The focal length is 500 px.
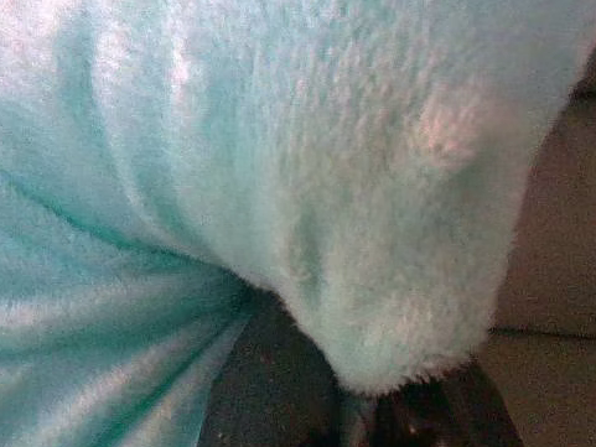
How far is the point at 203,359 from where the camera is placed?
0.093 metres

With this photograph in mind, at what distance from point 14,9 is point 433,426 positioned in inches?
3.32

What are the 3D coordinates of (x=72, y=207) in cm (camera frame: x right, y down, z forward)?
(-3.8, -0.3, 8.5)

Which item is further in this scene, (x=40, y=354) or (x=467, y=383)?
(x=40, y=354)

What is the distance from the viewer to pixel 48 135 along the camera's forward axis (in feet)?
0.251

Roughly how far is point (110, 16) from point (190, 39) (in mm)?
14

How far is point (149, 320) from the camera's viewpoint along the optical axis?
0.089 m

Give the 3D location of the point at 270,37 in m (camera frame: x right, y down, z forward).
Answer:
(-0.003, -0.021, 0.057)

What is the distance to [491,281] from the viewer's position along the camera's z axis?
61 millimetres

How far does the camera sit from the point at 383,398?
0.066 metres

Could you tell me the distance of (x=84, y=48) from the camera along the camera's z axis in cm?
6.9

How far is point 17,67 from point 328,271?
56 mm

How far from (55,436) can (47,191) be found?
0.138 ft

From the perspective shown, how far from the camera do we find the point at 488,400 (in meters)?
0.066

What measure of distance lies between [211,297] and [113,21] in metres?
0.049

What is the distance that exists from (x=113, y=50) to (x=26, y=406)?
0.064 metres

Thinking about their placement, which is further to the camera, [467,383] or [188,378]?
[188,378]

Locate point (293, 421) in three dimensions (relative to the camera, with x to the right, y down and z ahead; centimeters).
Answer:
(-0.1, 2.5, 6.1)

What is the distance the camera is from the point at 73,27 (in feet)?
0.228

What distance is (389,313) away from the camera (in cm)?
6.0

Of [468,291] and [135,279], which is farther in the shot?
[135,279]
